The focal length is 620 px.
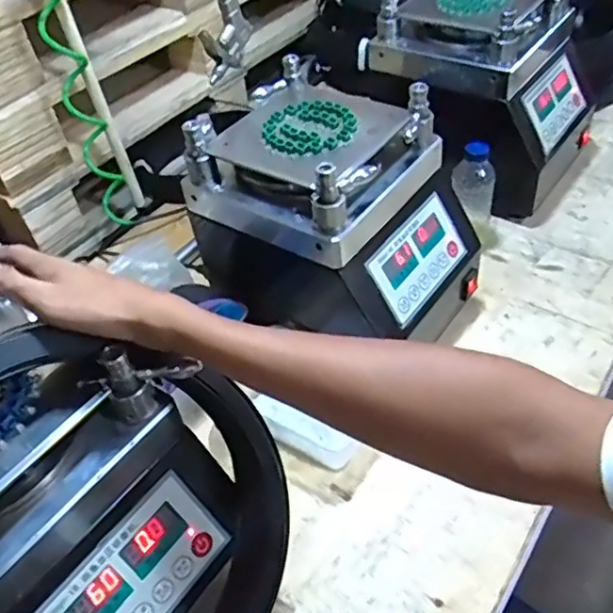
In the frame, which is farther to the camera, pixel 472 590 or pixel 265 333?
pixel 472 590

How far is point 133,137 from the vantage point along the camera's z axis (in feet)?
3.784

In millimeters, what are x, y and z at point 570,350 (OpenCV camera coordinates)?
(337, 57, 788)

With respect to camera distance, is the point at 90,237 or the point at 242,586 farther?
the point at 90,237

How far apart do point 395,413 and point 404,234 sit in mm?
374

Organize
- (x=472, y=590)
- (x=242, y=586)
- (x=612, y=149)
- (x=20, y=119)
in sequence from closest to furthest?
(x=242, y=586), (x=472, y=590), (x=20, y=119), (x=612, y=149)

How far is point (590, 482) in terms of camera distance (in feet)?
1.007

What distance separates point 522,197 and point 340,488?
0.536 metres

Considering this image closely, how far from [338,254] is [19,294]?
0.305 metres

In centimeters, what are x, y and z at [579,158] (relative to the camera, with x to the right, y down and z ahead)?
(46.1, -24.9, 104.7)

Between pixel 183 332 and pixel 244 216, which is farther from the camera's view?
pixel 244 216

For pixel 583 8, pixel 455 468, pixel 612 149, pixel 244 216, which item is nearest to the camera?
pixel 455 468

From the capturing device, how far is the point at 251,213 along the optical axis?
670 mm

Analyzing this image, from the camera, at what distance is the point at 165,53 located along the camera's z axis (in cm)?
128.4

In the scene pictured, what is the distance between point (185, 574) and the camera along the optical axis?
50.4 cm

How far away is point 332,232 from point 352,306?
88 mm

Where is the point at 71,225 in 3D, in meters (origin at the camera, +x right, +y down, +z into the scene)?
(-0.408, -0.140, 1.083)

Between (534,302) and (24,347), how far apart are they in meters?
0.664

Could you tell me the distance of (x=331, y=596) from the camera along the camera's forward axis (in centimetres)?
59.9

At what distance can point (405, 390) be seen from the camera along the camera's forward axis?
1.187 ft

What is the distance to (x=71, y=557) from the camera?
0.453m

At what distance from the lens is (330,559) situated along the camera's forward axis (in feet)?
2.049

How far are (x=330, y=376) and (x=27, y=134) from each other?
2.641 ft
